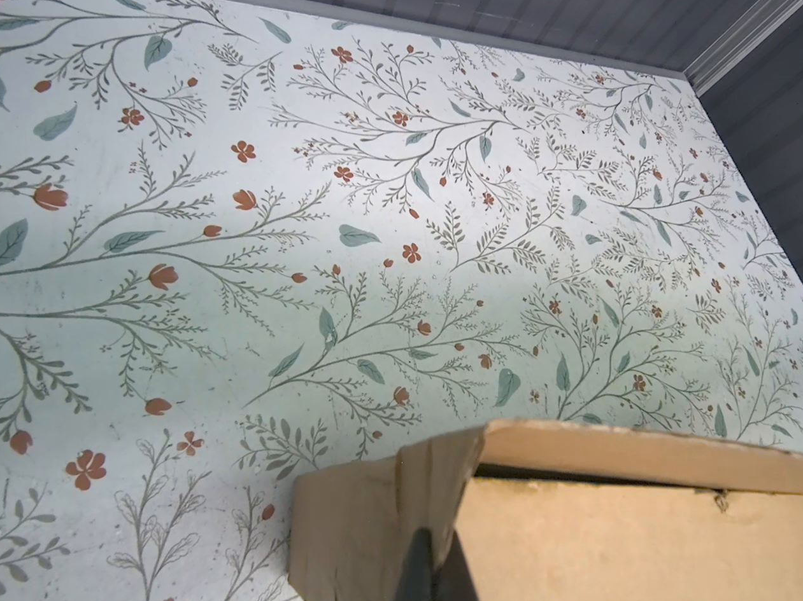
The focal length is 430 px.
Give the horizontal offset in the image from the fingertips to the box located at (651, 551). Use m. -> 0.069 right
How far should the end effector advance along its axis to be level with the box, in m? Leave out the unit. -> 0.026
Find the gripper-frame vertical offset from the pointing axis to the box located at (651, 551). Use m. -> 0.035 down
